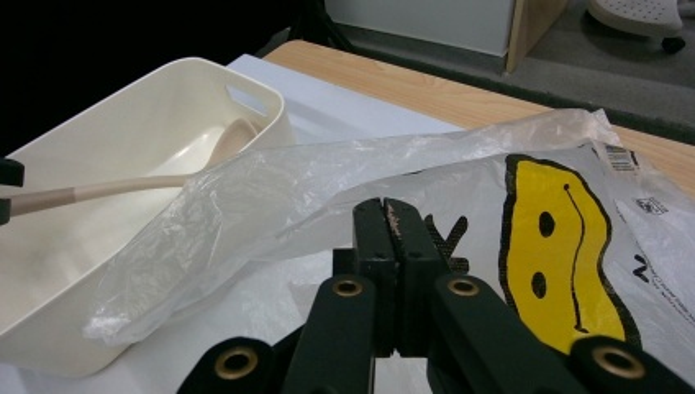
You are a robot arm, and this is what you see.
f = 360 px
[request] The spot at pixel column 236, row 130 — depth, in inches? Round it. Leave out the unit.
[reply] 15
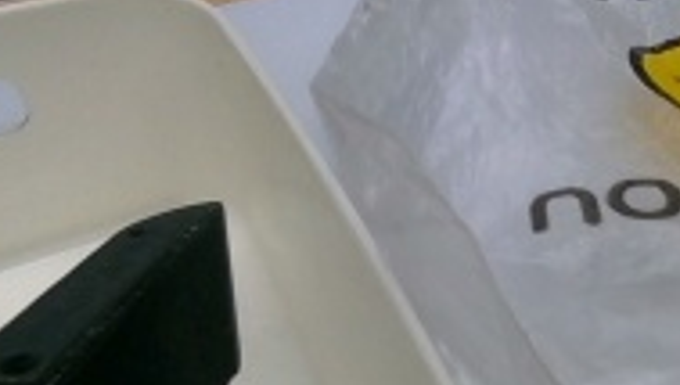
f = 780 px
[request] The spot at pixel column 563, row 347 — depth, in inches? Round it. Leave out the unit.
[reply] 10
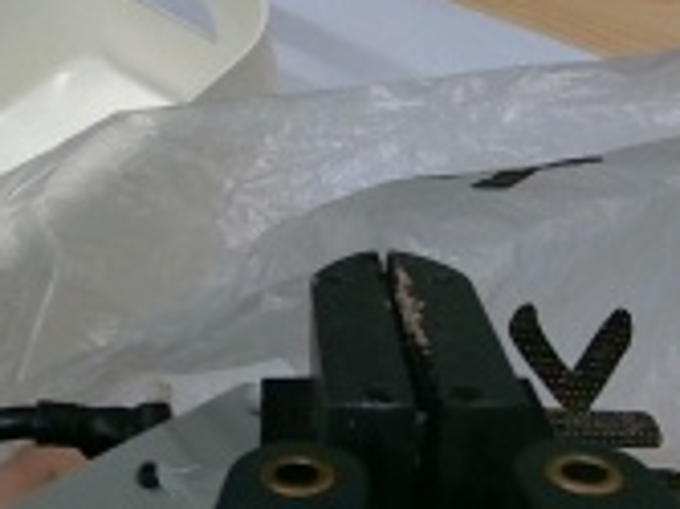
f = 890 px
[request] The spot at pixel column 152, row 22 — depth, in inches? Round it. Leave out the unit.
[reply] 16
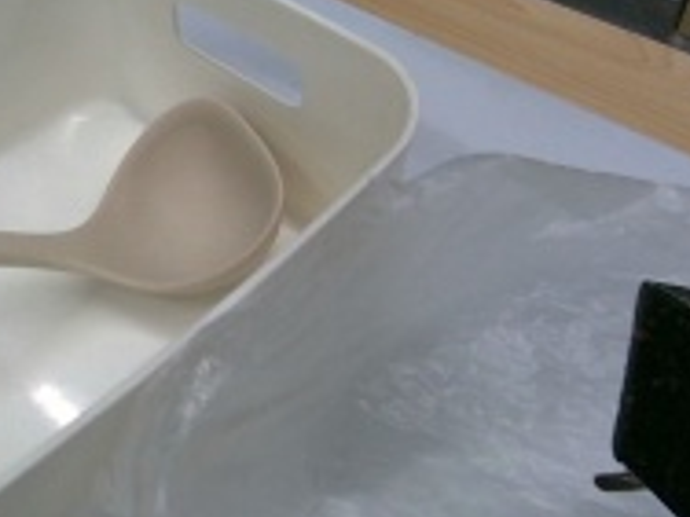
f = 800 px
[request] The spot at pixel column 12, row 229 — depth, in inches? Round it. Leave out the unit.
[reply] 12
